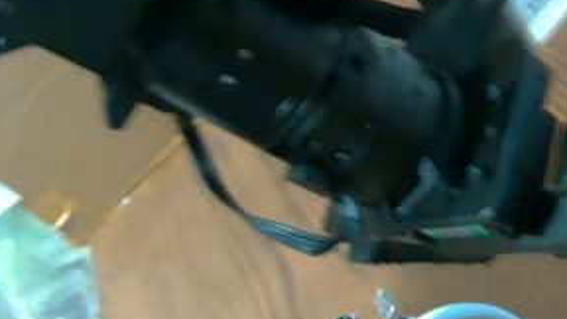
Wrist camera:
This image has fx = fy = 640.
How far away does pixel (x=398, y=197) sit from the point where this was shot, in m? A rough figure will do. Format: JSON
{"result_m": 0.22}
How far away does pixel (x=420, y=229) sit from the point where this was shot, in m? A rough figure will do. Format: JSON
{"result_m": 0.22}
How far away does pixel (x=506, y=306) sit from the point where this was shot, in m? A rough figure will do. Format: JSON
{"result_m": 0.40}
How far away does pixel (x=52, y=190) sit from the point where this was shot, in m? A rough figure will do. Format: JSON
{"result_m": 0.89}
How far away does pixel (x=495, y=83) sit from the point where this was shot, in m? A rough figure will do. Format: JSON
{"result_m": 0.22}
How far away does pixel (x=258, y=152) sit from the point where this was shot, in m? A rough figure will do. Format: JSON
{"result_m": 0.74}
